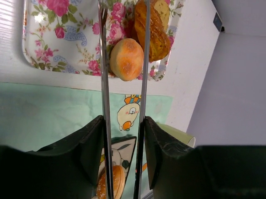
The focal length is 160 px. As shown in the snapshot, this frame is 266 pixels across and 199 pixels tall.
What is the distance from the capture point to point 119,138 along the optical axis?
1.154 feet

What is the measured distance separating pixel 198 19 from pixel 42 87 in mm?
455

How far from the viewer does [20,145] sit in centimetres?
20.6

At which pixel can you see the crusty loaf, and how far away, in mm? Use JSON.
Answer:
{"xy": [156, 33], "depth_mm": 252}

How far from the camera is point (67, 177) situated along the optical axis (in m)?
0.062

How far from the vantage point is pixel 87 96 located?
26.1 centimetres

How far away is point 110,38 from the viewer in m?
0.252

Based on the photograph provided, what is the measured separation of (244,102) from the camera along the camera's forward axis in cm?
64.2

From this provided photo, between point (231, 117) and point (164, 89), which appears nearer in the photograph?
point (164, 89)

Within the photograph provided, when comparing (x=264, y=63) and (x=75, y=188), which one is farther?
(x=264, y=63)

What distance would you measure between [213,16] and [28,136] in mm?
617

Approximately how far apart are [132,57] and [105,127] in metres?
0.139

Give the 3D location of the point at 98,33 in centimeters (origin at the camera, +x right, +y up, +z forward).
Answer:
(-4.5, 9.8, 23.5)

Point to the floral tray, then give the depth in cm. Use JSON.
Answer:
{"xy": [62, 45], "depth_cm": 20.4}

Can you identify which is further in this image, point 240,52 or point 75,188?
point 240,52

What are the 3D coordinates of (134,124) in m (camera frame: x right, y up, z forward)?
(0.012, -0.056, 0.391)

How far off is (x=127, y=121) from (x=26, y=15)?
0.848 ft

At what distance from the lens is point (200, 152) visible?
3.3 cm

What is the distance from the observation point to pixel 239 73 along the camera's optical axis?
25.62 inches
